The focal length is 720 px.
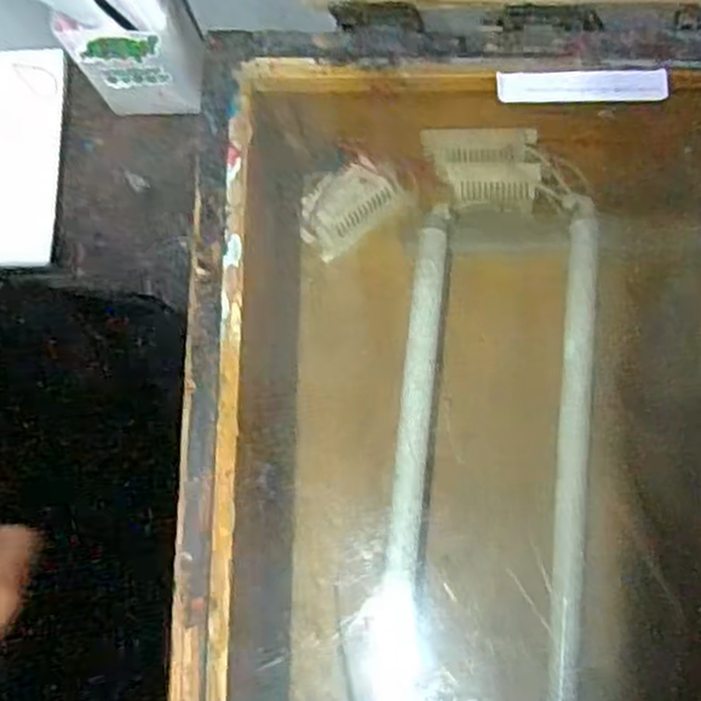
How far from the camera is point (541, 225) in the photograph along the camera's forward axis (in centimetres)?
67.0

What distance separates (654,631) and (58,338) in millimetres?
539

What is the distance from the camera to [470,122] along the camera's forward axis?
2.198 feet

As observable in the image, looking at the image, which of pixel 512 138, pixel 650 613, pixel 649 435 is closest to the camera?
pixel 650 613

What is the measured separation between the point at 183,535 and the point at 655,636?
34.7 cm

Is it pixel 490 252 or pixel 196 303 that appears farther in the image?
pixel 490 252

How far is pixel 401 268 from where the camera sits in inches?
26.58

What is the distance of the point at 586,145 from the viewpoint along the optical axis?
2.161ft

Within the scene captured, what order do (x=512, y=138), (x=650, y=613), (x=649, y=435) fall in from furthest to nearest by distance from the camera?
(x=512, y=138) → (x=649, y=435) → (x=650, y=613)

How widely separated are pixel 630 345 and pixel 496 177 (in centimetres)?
18.0

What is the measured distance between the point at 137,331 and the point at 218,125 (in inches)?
8.34

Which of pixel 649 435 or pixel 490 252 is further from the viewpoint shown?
pixel 490 252

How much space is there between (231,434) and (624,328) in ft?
1.115

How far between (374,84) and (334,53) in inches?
1.35

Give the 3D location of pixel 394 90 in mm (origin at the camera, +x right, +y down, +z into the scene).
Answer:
(42, -190, 598)

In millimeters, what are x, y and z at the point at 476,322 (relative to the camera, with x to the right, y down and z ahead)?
(117, -22, 652)

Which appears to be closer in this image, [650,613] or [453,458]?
[650,613]

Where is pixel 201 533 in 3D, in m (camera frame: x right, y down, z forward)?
(-0.091, 0.121, 0.487)

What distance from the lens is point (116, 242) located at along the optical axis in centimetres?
76.7

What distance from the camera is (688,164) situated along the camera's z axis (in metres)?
0.623

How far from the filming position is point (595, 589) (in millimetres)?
521

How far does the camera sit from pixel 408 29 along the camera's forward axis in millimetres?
587

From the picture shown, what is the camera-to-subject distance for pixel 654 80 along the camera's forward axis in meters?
0.539
